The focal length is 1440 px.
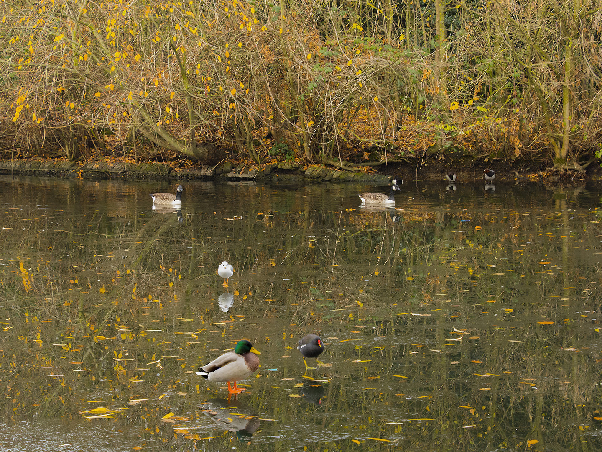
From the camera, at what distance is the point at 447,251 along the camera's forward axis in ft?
76.5

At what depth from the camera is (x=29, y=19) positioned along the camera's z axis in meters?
41.6

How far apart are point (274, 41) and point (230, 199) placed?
7.60 meters

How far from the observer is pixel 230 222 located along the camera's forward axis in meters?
30.6

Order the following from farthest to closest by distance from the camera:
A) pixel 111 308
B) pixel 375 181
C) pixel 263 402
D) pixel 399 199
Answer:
pixel 375 181 → pixel 399 199 → pixel 111 308 → pixel 263 402

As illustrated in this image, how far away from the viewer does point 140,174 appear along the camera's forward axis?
2277 inches

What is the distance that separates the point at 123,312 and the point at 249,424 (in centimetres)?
615

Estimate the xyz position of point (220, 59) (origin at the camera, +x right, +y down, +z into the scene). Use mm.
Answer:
(-2477, -5154, 44482)

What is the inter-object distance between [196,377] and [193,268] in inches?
353

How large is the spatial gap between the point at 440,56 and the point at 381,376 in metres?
35.2

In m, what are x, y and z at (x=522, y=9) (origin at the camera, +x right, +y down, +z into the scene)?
(6.41, -6.26, 41.56)

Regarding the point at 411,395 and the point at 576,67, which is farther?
the point at 576,67

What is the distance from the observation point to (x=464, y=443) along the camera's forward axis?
992 centimetres

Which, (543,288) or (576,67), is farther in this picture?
(576,67)

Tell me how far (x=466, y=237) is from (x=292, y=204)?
11.9m

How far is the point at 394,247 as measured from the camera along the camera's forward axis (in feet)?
79.9

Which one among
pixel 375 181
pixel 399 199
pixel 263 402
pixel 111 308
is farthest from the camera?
pixel 375 181

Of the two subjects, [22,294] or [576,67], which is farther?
[576,67]

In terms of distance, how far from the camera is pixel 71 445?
985 centimetres

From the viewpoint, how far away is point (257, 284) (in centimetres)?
1910

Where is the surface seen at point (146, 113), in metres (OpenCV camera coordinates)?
(-5.40, -3.94, 50.44)

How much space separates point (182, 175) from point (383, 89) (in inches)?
499

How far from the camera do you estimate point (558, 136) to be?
46.4 metres
